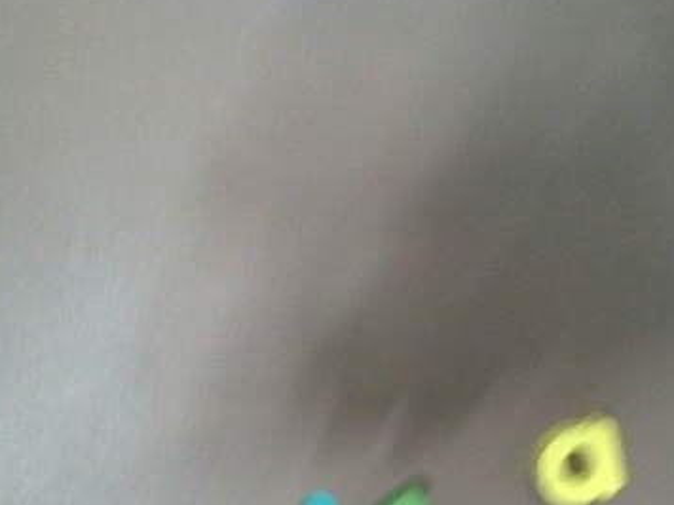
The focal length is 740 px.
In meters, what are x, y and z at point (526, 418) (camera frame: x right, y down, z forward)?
(0.060, 0.053, 0.227)

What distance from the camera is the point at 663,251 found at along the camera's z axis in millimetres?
226

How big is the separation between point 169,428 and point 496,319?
0.10 meters

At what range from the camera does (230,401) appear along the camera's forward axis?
0.22m

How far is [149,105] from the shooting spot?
0.710ft

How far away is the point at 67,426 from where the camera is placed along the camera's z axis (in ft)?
0.72

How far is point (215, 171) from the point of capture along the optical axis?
0.717 ft

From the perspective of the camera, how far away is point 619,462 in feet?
0.75

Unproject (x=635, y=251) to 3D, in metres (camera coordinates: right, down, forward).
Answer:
(0.092, 0.000, 0.226)

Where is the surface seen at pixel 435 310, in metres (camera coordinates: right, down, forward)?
(0.030, 0.018, 0.224)

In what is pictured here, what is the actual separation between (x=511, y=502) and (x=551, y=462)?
19mm

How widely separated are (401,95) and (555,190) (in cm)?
5.4

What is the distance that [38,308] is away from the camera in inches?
8.56

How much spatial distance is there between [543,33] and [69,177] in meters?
0.14

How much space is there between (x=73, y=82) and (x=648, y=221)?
6.90 inches

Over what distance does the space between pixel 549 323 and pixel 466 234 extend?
0.127 ft

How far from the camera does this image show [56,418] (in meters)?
0.22

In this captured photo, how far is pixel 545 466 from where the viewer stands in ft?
0.73
